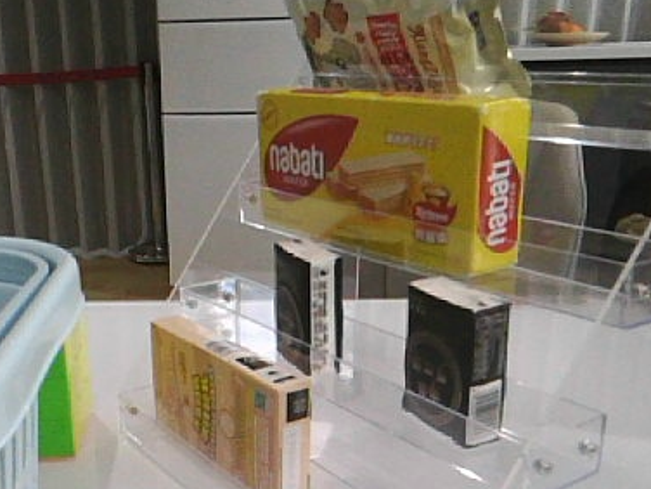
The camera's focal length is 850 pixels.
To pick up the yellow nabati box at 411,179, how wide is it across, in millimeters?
Maybe 90 mm.

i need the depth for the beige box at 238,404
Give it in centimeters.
50.7 cm or so.

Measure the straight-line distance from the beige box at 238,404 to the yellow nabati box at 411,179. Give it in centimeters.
Close to 16.2 cm.

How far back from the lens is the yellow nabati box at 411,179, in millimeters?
472 mm from the camera.

